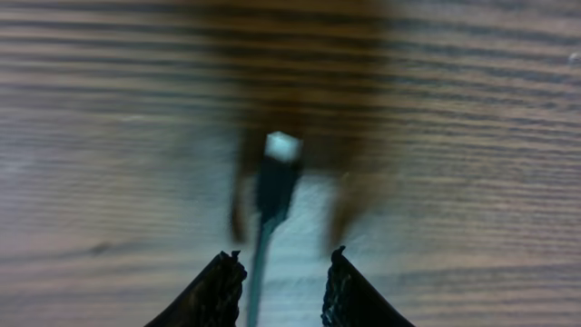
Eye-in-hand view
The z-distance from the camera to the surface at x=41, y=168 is 9.2 cm.
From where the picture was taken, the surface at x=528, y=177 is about 8.6 cm away.
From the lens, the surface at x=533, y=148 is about 8.2 cm away.
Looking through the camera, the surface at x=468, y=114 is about 7.8 cm away.
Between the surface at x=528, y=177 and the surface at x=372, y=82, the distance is 5.7 cm.
